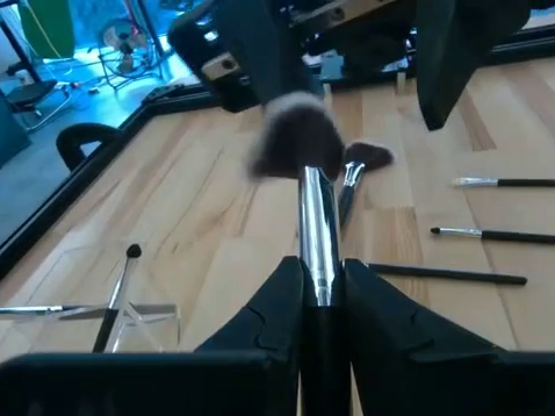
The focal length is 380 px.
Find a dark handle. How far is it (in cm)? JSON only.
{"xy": [494, 278], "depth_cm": 25.9}
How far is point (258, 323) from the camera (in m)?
0.07
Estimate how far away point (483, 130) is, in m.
0.41
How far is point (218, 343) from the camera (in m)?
0.06
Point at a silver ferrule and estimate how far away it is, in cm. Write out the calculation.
Location: (318, 226)
Edge pixels: (299, 238), (337, 234)
Apparent size = √((337 − 299)² + (238 − 234)²) = 38 px
Actual size ≈ 1.1 cm
Depth = focal length × actual size ÷ apparent size = 380 × 1.1 ÷ 38 = 11.0 cm
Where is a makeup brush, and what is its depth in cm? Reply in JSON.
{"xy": [368, 157], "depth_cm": 39.7}
